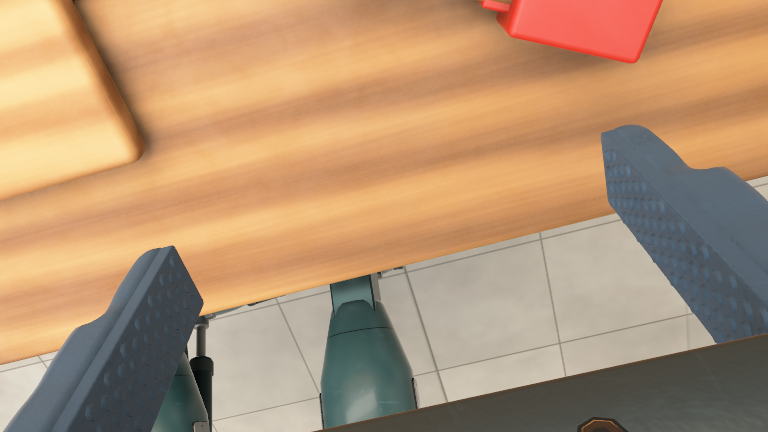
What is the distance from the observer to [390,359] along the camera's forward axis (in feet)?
2.196

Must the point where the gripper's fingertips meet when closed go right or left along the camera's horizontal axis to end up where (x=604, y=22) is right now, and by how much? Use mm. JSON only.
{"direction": "right", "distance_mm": 116}

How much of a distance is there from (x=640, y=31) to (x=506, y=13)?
0.071 meters

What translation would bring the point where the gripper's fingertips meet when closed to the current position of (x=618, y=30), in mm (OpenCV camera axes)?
(124, -101, 161)

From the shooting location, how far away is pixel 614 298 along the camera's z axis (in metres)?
1.353

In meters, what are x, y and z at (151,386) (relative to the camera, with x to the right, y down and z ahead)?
(-0.050, 0.037, 0.128)

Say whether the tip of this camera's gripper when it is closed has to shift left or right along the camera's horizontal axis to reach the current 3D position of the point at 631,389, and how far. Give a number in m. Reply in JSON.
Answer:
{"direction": "right", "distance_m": 0.024}

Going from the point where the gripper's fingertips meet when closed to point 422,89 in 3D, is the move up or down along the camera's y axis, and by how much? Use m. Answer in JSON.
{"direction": "up", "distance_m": 0.083}

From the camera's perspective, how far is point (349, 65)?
37.0cm

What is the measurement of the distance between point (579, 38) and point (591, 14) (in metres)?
0.013

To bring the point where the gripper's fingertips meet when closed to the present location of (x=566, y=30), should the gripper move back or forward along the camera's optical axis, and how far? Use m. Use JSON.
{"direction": "forward", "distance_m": 0.162}

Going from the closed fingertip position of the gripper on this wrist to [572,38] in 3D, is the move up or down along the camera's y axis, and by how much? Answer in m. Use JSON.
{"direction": "up", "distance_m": 0.097}

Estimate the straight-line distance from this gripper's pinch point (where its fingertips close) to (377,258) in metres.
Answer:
0.288

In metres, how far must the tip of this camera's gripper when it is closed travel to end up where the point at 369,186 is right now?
0.259

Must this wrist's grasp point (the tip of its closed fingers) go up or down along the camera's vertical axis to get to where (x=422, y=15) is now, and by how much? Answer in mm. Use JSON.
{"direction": "up", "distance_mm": 123}

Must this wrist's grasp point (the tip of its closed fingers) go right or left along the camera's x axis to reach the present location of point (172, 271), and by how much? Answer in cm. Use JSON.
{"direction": "left", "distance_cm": 5.5}

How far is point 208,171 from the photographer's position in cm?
40.3

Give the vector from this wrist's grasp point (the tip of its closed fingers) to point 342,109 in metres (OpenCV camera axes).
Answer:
(-0.028, -0.071, 0.231)

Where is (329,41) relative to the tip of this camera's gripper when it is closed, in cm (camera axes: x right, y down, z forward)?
(-3.5, -10.9, 21.0)
